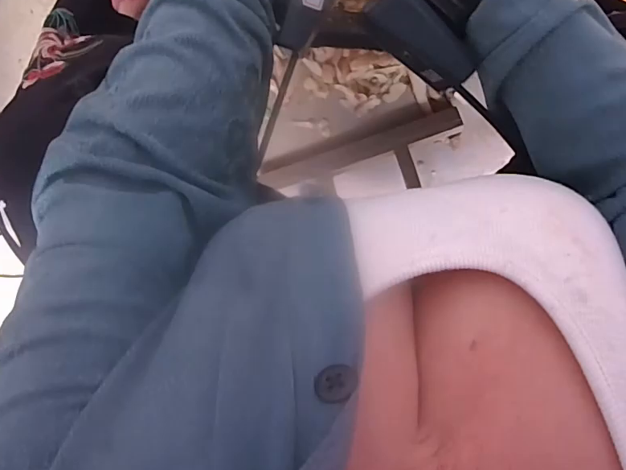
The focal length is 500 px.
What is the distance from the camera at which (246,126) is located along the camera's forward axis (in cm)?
27.6

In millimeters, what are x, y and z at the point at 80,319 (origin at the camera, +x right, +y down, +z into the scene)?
(-92, 38, 182)

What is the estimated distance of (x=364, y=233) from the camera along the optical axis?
21.1cm

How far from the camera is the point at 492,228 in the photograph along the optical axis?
0.672 feet

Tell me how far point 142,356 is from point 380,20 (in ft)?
0.66

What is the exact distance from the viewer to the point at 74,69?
291 millimetres

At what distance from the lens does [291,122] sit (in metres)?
0.74

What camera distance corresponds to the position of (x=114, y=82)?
263 millimetres

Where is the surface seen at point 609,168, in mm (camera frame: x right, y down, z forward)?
(165, -29, 237)

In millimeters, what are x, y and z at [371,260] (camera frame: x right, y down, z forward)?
(23, 11, 198)

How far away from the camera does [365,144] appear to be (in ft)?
2.42

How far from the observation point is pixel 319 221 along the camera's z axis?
0.725ft

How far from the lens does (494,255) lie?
193 millimetres
